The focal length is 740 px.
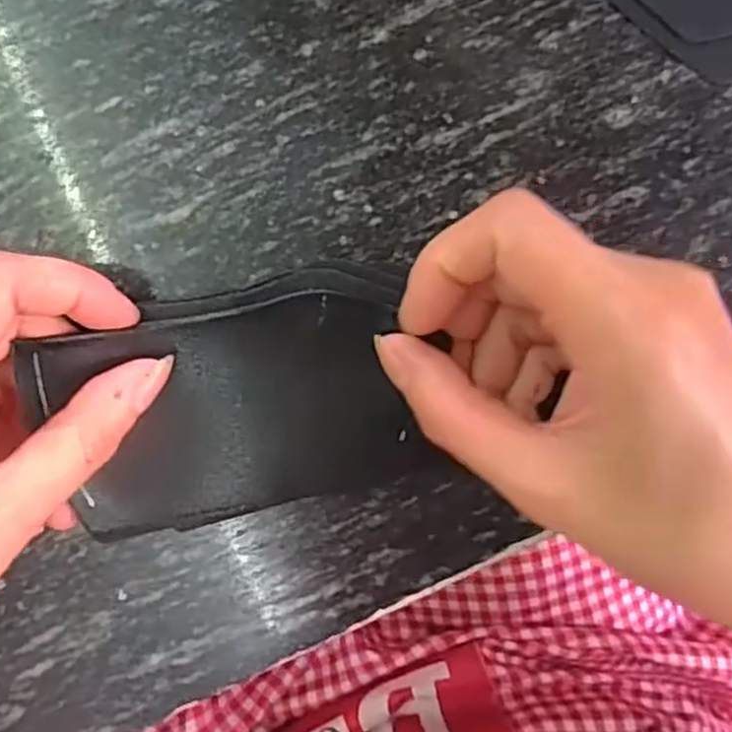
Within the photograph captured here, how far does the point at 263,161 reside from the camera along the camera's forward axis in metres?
0.222

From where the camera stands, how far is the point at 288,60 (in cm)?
21.9

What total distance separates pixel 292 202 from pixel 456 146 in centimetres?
5.4

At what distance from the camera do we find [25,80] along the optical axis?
212mm

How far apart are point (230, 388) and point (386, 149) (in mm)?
89

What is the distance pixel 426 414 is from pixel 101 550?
0.363 feet

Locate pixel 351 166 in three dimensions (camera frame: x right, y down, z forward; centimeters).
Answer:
(-0.5, -6.3, 22.5)

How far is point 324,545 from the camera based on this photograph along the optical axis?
0.237 metres

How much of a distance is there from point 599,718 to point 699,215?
22.9 centimetres

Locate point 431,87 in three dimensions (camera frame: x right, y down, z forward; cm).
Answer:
(2.0, -8.7, 22.4)

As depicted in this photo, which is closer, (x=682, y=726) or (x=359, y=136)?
(x=359, y=136)

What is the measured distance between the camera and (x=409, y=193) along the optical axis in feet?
0.745

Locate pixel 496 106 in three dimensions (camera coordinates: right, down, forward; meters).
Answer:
(0.040, -0.081, 0.226)

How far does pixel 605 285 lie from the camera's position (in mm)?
166

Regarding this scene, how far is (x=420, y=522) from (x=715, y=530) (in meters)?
0.086

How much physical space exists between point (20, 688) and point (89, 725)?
0.024m

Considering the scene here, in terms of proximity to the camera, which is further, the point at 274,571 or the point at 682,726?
the point at 682,726

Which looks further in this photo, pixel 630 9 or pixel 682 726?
pixel 682 726

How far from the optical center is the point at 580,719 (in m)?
0.350

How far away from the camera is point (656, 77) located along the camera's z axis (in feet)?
0.753

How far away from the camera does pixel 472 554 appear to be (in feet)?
0.792
